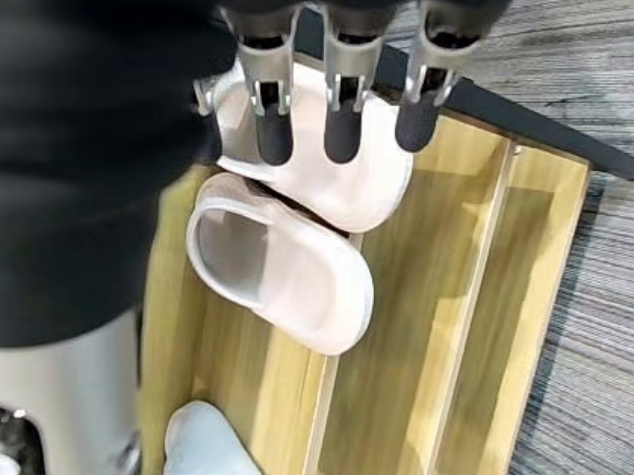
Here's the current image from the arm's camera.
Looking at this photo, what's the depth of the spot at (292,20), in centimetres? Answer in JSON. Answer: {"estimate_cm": 11.9}
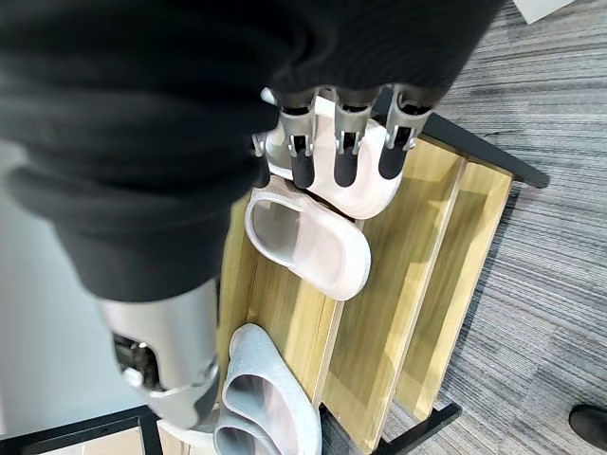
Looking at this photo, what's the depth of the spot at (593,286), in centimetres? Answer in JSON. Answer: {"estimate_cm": 46.4}
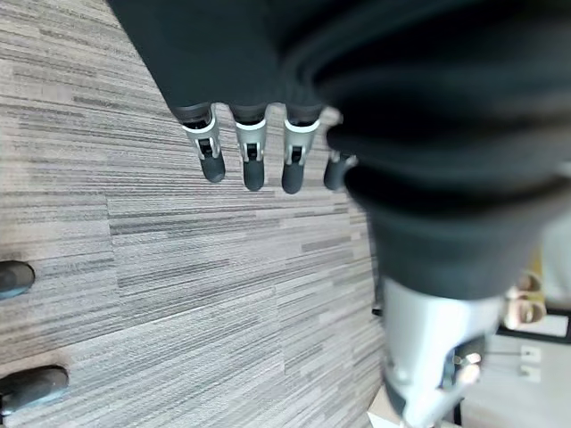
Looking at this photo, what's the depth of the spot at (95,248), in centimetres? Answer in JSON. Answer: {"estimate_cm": 52.4}
